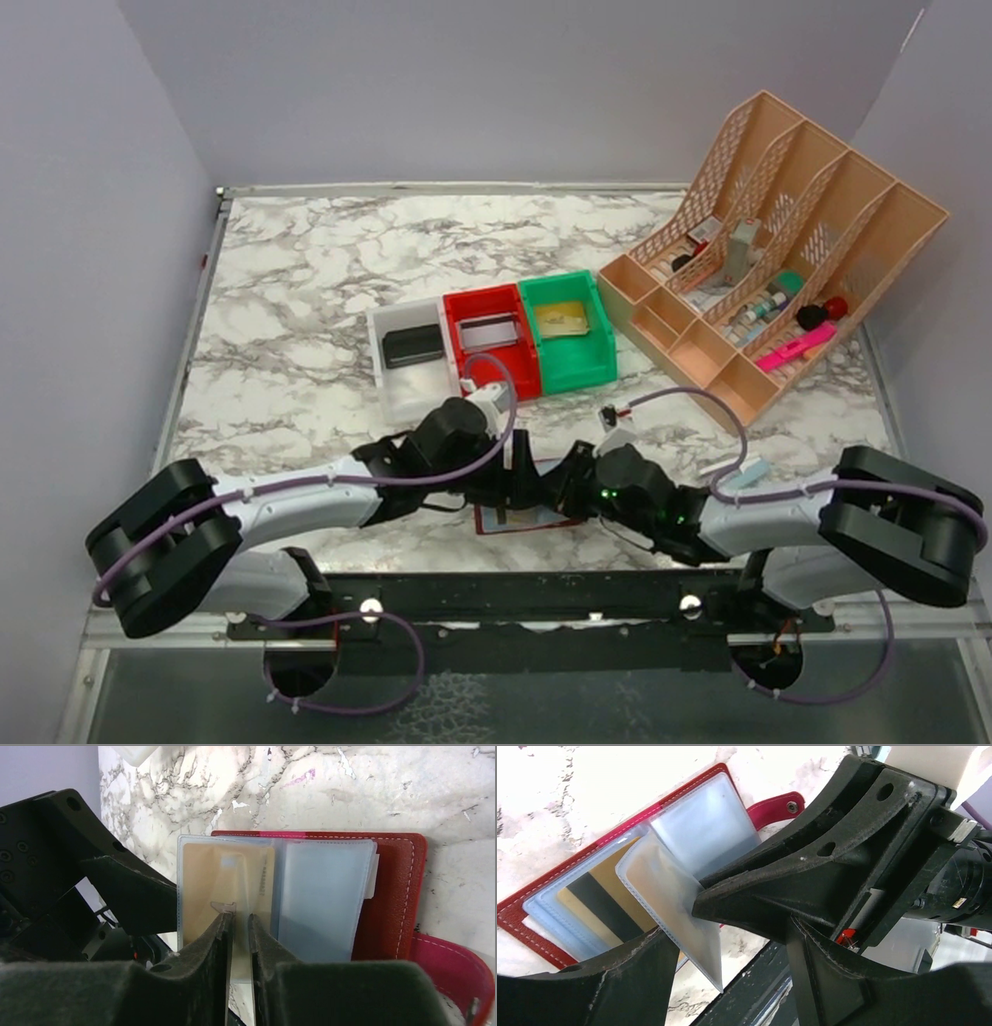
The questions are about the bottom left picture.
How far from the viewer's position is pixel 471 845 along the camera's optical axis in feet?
0.302

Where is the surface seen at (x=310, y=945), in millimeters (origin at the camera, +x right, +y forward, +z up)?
(33, 135, -31)

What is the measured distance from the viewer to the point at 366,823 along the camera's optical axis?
120 mm

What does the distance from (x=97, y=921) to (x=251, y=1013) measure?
13.6cm

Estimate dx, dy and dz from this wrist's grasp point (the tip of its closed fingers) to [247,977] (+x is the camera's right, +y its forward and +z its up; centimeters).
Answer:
(0.4, 1.1, -3.8)

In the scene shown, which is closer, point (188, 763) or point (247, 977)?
point (247, 977)

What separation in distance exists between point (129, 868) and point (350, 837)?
12.3 cm

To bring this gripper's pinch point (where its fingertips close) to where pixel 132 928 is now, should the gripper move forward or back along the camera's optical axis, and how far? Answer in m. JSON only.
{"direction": "forward", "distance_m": 0.023}

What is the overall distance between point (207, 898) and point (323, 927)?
0.221 feet

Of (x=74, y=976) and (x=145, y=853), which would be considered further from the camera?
(x=145, y=853)

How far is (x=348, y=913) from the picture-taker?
11.7cm

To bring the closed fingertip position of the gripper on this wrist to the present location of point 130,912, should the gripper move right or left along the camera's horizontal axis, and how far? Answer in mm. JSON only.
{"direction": "left", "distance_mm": 72}

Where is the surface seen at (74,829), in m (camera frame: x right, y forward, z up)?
(-0.095, 0.137, 0.032)

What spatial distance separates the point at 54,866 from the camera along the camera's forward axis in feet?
0.457

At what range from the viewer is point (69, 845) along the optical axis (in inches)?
5.61

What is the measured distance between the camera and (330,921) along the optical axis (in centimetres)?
12.5

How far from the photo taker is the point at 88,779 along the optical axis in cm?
55.2

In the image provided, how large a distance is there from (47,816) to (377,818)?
169 millimetres

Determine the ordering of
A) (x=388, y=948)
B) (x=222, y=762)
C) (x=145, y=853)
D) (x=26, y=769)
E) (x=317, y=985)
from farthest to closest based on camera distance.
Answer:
(x=26, y=769) > (x=145, y=853) > (x=222, y=762) > (x=388, y=948) > (x=317, y=985)

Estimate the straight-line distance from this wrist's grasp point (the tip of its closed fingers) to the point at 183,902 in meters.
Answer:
0.035

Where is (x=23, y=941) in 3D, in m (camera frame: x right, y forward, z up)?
(-0.109, 0.121, -0.026)

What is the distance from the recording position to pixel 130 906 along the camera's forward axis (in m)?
0.161

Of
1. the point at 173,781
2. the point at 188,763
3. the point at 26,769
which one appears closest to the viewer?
the point at 188,763

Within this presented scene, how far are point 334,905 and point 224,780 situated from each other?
0.138 meters

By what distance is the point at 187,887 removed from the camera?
149 mm

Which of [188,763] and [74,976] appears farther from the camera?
[188,763]

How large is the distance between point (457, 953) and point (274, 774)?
0.440ft
